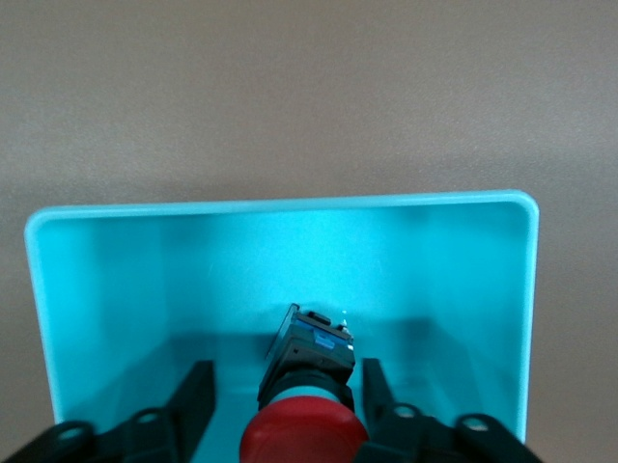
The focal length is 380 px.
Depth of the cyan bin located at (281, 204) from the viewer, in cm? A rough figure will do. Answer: 12 cm
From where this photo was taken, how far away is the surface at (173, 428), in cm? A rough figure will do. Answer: 11 cm
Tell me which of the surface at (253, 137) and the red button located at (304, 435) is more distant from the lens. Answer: The surface at (253, 137)
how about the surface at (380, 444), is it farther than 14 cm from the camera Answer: No
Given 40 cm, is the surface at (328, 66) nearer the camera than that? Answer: Yes
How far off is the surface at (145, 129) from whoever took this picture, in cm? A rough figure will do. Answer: 17 cm
